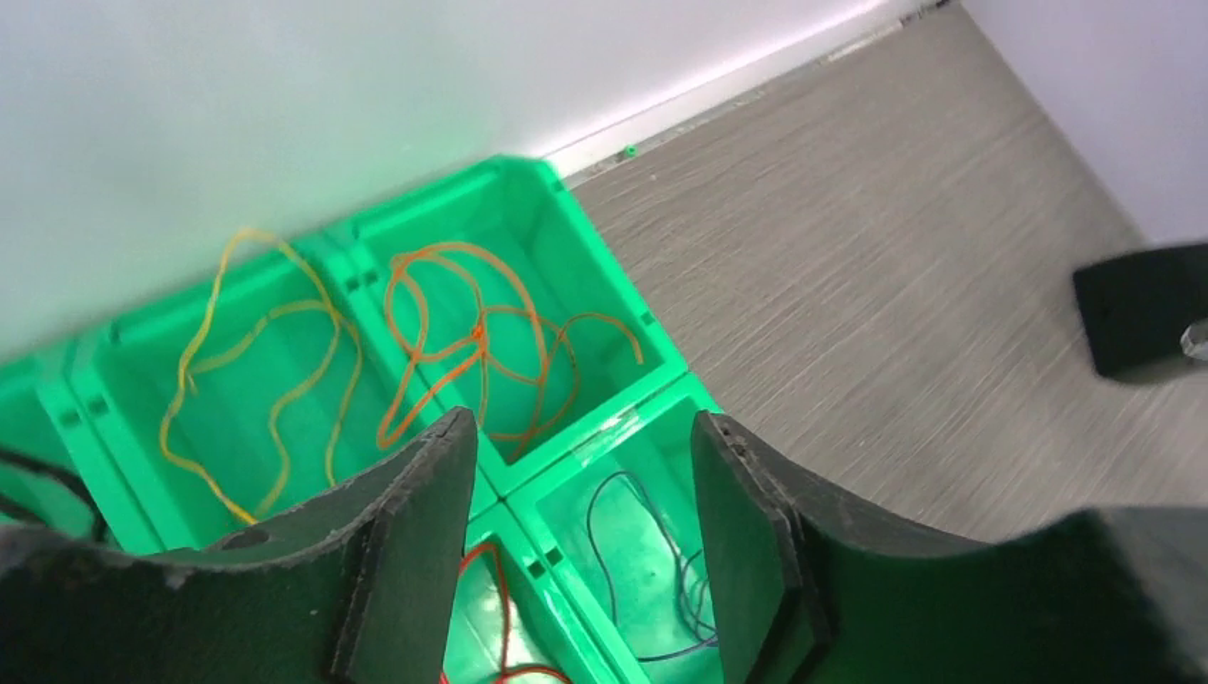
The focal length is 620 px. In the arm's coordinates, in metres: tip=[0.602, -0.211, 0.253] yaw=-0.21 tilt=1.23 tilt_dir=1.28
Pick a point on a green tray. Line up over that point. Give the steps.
Green tray: pixel (664, 473)
Going straight down, the gripper lands at: (515, 491)
Gap right in the picture: about 0.102 m
Gap up in the picture: about 0.024 m
Picture right, in the arm's axes = (cos(yaw), sin(yaw)) = (cos(-0.21), sin(-0.21)) = (0.978, -0.208)
Picture up, in the arm's axes = (-sin(yaw), cos(yaw)) = (0.208, 0.978)
Move = gap right * picture right + gap up * picture up = 0.102 * (0.978, -0.208) + 0.024 * (0.208, 0.978) = (0.105, 0.002) m
Target = tip + move = (0.602, -0.211) + (0.105, 0.002) = (0.707, -0.209) m
Distance to move = sqrt(0.105^2 + 0.002^2) = 0.105 m
Lined up already (within 0.02 m)? 0.105 >= 0.02, so no
